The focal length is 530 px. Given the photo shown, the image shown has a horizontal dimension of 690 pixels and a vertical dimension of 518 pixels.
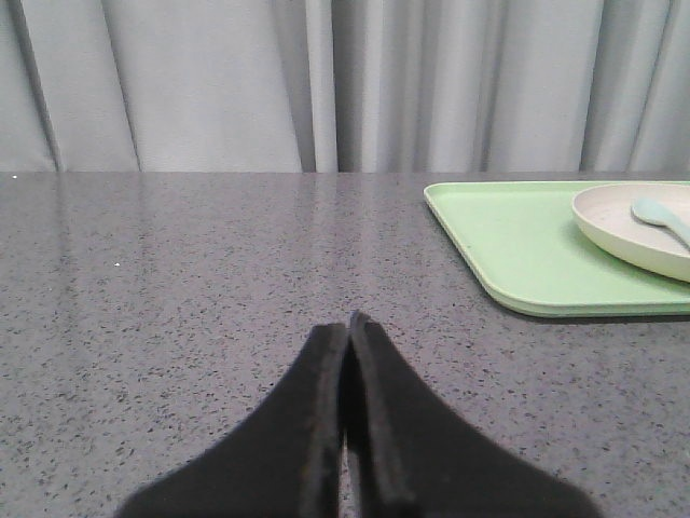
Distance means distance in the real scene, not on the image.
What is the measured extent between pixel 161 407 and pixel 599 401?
20.4 cm

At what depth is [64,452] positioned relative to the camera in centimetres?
21.8

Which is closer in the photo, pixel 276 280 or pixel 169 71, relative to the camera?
pixel 276 280

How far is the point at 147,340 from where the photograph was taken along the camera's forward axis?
297 millimetres

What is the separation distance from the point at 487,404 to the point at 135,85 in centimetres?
53.9

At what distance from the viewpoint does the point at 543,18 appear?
611 millimetres

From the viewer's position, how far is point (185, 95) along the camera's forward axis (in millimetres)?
617

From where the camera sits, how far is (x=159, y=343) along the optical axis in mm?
293

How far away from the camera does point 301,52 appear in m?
0.619

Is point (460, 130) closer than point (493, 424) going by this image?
No

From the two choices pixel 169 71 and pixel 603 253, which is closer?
pixel 603 253

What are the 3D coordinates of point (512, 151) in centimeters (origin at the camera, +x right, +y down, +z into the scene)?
(21.2, -10.6, 67.5)

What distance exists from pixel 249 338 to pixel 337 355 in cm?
20.6

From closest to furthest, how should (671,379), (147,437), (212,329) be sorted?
(147,437), (671,379), (212,329)

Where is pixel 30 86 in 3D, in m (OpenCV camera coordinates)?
(-0.360, -0.169, 0.608)

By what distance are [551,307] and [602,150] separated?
0.440 metres

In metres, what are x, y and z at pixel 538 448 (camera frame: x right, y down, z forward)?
(0.080, 0.089, 0.222)

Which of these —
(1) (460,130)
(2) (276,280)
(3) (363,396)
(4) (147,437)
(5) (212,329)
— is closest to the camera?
(3) (363,396)

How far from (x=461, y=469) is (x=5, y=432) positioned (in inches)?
9.35

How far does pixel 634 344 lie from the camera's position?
0.971ft

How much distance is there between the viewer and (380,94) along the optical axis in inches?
24.70

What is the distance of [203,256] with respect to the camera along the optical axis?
407 mm

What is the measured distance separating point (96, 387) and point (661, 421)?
262 mm
